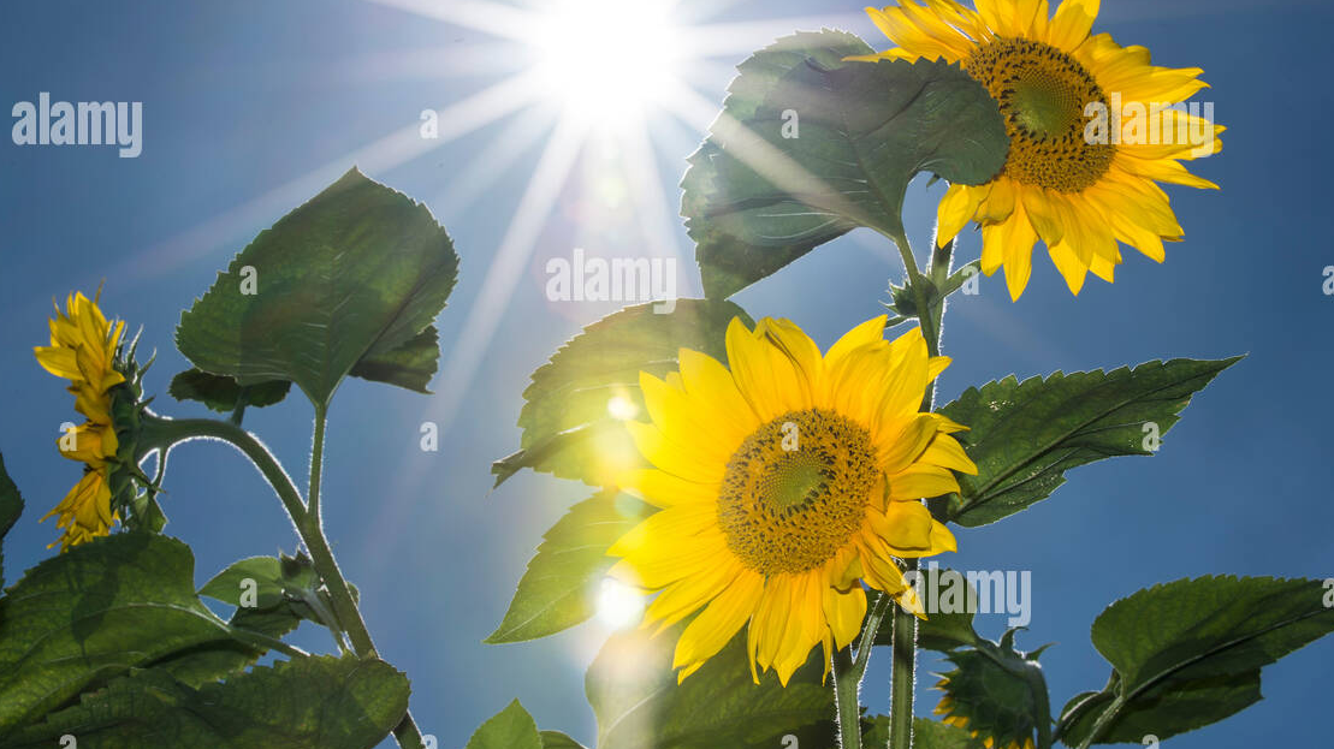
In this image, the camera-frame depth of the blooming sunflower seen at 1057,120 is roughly 30.1 inches.
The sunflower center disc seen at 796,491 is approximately 2.6 inches in width.
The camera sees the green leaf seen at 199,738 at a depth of 25.7 inches.
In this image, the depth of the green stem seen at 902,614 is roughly 26.5 inches.
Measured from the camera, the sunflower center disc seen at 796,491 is 27.2 inches away.
